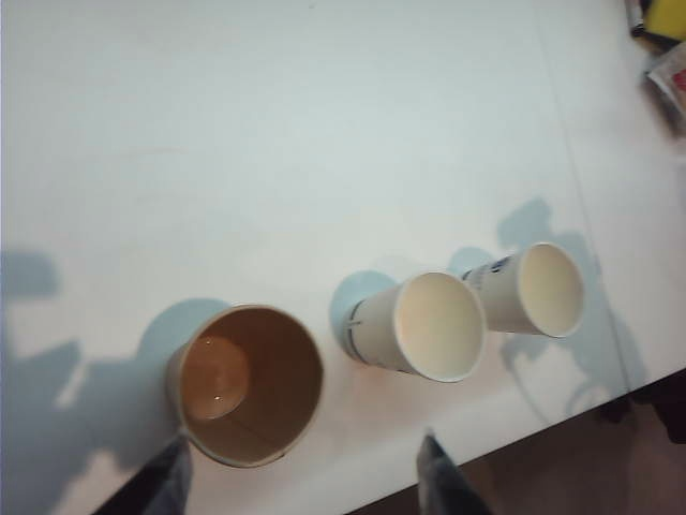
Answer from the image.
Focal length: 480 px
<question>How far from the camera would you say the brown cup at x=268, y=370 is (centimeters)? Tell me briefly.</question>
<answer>The depth of the brown cup at x=268, y=370 is 30.7 centimeters.</answer>
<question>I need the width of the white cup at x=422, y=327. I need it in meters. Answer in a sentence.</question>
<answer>A gripper closing on the white cup at x=422, y=327 needs an opening of about 0.065 meters.</answer>
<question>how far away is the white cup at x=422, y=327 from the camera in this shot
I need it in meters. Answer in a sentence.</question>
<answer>From the viewpoint of this photo, the white cup at x=422, y=327 is 0.322 meters away.</answer>
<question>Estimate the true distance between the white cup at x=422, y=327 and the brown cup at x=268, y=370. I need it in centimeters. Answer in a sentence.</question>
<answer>The segment joining the white cup at x=422, y=327 and the brown cup at x=268, y=370 has a length of 10.4 centimeters.</answer>
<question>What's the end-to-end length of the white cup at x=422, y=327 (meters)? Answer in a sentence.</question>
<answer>Along its longest axis, the white cup at x=422, y=327 measures 0.093 meters.</answer>
